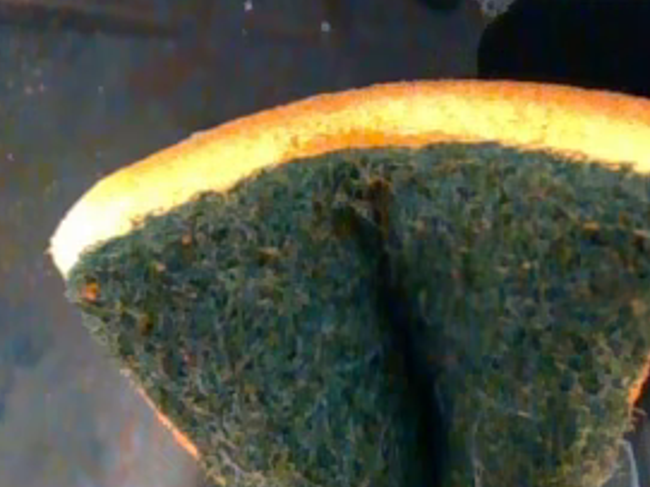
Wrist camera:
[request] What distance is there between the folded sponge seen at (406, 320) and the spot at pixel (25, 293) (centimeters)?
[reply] around 9.2cm
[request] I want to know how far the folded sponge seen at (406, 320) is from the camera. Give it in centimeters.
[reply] around 7.5cm
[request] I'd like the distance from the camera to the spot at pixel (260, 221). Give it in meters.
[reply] around 0.075m
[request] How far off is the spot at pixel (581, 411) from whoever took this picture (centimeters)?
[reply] around 7.0cm
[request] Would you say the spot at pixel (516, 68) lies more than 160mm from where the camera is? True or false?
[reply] false
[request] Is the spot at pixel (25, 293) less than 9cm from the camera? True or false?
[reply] false
